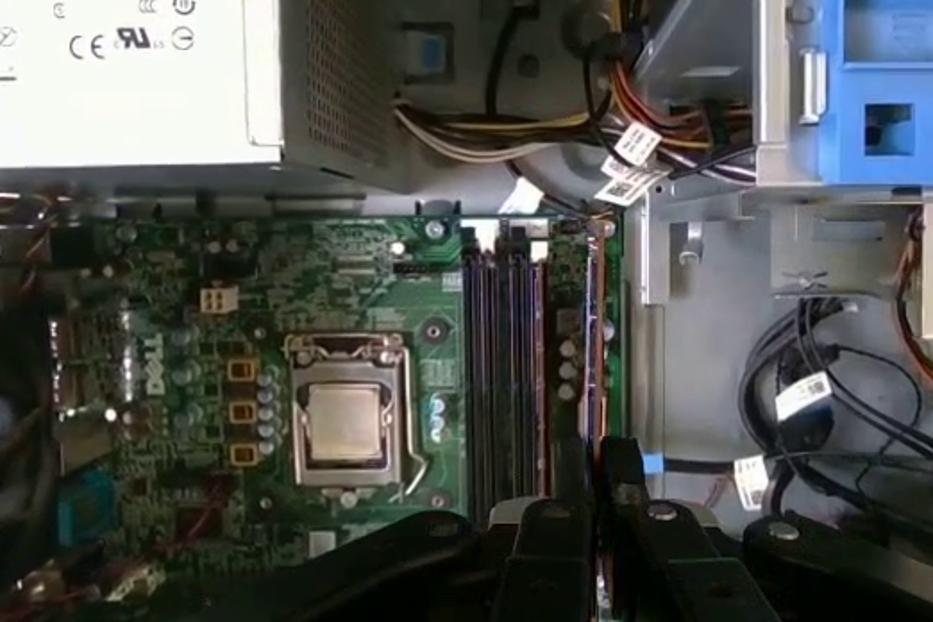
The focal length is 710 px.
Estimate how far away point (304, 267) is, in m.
0.30
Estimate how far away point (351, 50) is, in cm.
21.8
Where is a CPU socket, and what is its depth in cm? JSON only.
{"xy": [354, 424], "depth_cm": 30.1}
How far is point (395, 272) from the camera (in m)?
0.30
